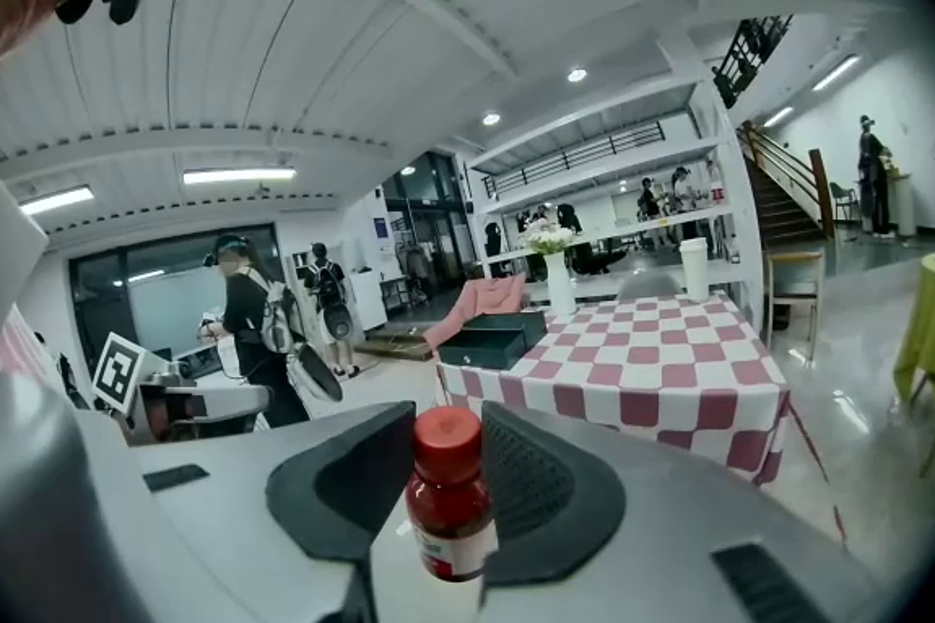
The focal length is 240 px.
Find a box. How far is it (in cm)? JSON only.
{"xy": [508, 352], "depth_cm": 58.3}
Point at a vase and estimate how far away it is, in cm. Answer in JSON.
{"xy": [560, 283], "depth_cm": 87.7}
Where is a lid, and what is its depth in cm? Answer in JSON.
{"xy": [451, 462], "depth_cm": 8.8}
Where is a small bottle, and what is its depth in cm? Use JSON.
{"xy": [436, 511], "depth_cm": 9.0}
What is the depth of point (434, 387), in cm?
224.2
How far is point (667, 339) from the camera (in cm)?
45.8
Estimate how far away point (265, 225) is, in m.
3.783
